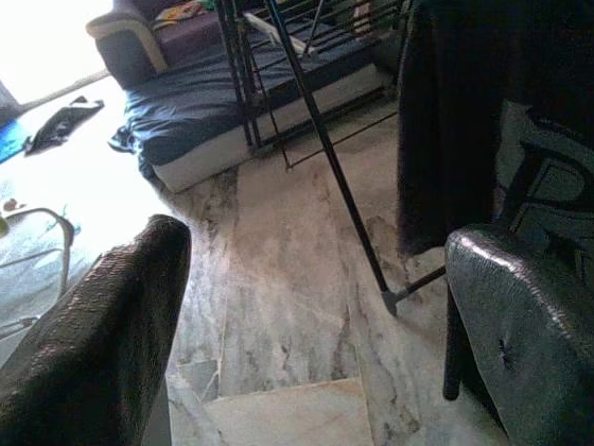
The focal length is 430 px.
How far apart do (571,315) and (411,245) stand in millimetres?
537

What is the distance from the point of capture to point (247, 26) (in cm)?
101.7

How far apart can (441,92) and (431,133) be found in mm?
52

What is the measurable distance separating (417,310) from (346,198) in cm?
29.9

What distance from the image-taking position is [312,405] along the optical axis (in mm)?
834

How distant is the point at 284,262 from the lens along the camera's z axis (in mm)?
1109

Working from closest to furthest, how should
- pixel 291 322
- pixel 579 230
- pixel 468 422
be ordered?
pixel 579 230 → pixel 468 422 → pixel 291 322

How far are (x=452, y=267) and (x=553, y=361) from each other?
38 millimetres

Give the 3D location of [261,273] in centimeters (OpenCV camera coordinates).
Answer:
(-9.1, 12.7, 110.0)

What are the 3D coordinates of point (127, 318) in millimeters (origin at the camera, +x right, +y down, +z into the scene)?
(-25, 14, 64)

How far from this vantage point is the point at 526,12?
1.108 feet

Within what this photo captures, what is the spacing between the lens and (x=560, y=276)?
0.229 feet

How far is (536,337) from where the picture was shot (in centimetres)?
6.8

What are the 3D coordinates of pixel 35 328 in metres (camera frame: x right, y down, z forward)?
(-0.037, 0.015, 0.060)

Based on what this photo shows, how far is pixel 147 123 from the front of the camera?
1.392 meters

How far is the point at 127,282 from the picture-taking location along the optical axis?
68mm

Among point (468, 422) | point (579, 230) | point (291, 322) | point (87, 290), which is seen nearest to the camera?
point (87, 290)

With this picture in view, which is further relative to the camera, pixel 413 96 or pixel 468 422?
pixel 468 422

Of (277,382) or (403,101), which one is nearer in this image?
(403,101)

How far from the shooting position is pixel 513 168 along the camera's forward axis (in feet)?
1.405

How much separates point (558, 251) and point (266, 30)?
0.700m

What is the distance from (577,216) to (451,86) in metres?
0.169

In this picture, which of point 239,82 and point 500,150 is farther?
point 239,82
